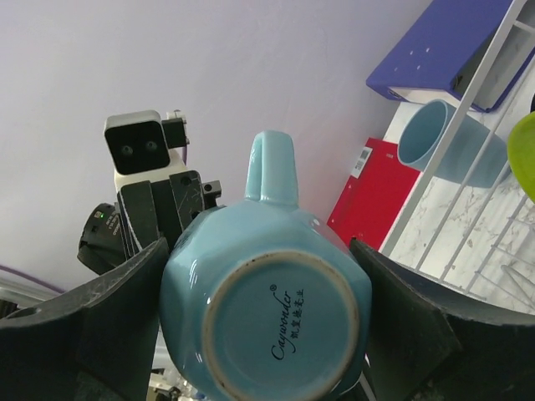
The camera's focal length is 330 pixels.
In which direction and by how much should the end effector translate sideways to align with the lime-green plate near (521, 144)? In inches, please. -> From here, 7.0 in to the right.
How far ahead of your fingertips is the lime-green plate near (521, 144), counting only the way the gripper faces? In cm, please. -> Around 9.1 cm forward.
